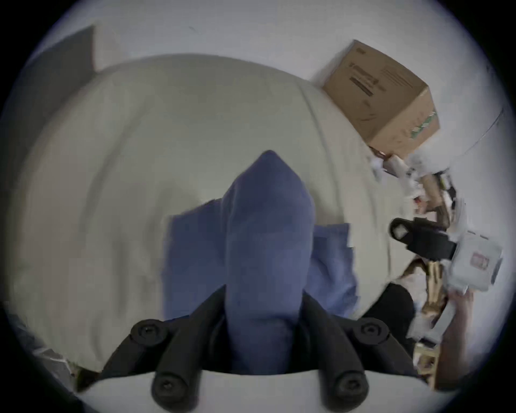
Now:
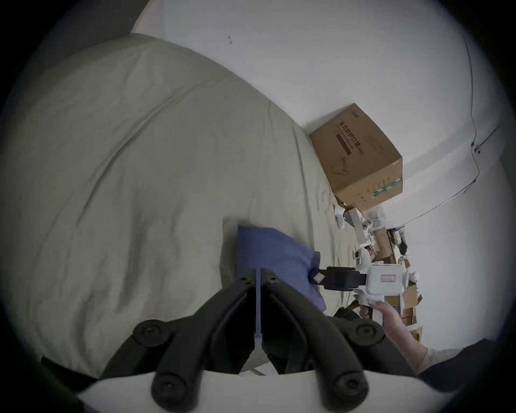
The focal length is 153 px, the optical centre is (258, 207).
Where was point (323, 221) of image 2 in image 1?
[357, 180]
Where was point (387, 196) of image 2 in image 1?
[426, 135]
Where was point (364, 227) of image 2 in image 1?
[408, 175]
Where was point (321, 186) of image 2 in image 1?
[347, 138]
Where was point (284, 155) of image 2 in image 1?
[290, 115]
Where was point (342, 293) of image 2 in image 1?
[390, 264]
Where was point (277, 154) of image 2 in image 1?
[280, 117]
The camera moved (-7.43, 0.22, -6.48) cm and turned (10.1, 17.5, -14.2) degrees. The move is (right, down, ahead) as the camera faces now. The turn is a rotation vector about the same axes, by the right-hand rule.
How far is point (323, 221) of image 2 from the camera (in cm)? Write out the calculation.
Same point in image 1: (357, 180)
Lens distortion: too large to triangulate
Depth ≈ 53.4 cm
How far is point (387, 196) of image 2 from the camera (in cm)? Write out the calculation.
Same point in image 1: (426, 135)
Lens distortion: too large to triangulate
Depth ≈ 92.9 cm
